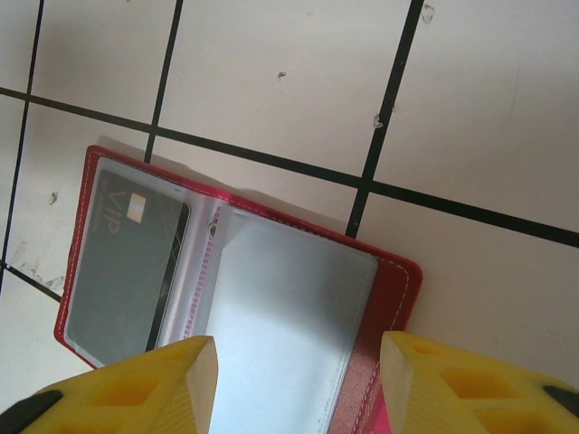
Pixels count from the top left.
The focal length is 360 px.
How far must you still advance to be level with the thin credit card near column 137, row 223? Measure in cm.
6.6 cm from the fingertips.

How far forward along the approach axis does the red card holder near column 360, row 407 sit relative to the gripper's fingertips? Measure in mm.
10 mm.

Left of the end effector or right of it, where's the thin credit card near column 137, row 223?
Easy: left.

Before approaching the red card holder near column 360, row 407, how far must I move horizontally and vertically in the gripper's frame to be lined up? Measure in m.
Go 0.022 m right and 0.036 m down.

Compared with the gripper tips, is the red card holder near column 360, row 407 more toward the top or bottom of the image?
The red card holder near column 360, row 407 is nearer the bottom of the image than the gripper tips.

